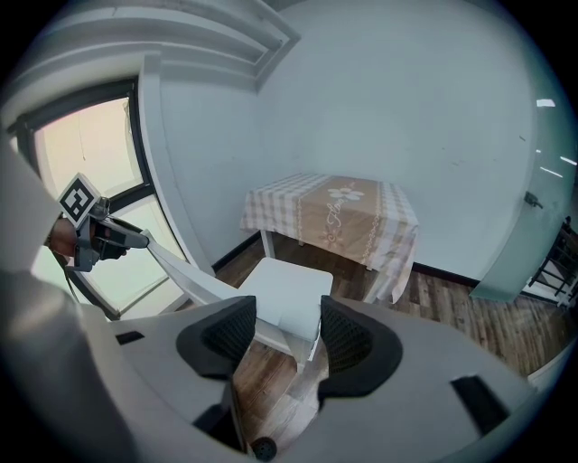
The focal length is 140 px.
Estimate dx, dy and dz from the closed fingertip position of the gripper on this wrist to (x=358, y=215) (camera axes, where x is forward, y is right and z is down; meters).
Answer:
(0.355, 0.262, -0.099)

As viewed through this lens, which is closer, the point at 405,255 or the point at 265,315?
the point at 265,315

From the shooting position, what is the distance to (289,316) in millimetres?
99

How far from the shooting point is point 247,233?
1443 mm

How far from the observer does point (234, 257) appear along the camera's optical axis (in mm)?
1359

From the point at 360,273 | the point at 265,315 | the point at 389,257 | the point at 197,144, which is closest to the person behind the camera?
the point at 265,315

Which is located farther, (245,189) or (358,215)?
(245,189)

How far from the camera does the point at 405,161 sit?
0.725 metres

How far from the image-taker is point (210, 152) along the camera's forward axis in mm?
886

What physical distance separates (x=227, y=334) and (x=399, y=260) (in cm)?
58.9

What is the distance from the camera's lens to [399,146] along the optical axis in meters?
0.705

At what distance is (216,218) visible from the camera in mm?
1080

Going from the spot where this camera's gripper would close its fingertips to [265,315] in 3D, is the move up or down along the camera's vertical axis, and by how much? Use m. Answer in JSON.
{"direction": "down", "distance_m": 0.019}

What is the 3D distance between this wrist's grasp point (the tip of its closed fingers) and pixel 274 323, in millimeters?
25

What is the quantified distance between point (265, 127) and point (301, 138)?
1.343ft

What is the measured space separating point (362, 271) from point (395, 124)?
118.8 cm

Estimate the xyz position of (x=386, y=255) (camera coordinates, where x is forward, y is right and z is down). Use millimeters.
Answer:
(457, 376, 104)

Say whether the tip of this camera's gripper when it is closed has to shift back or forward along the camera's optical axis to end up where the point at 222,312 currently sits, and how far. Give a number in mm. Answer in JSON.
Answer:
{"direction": "back", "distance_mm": 33}

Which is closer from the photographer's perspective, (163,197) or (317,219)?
(317,219)

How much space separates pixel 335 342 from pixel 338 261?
1.258 metres

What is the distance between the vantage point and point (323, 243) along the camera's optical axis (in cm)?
61.0

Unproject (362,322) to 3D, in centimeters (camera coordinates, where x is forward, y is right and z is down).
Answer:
(6.1, 4.1, 5.2)

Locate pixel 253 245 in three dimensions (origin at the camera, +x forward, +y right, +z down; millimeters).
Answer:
(1532, -401, 196)

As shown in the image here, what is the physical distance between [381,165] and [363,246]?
730 mm

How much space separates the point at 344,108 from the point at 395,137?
1.374 ft

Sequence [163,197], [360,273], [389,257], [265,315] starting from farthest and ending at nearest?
[360,273] → [163,197] → [389,257] → [265,315]

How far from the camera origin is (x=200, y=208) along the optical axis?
3.056 feet
